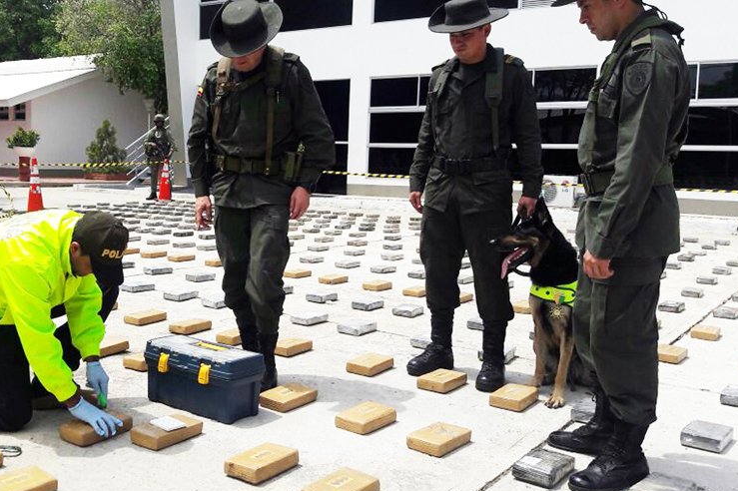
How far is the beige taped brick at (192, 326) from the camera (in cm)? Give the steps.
Edge pixels: (168, 329), (212, 324)
Real span ~ 31.6 cm
Apparent span = sqrt((212 - 168)**2 + (329 - 324)**2) = 44 px
Focal length ~ 770 px
Distance = focal length * real span / apparent span = 770 * 31.6 / 44 = 553.0 cm
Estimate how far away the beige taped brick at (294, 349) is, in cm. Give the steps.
Edge pixels: (275, 348), (312, 347)
Real span ~ 24.6 cm
Apparent span = sqrt((312 - 275)**2 + (348 - 347)**2) = 37 px
Distance = focal length * real span / apparent span = 770 * 24.6 / 37 = 511.9 cm
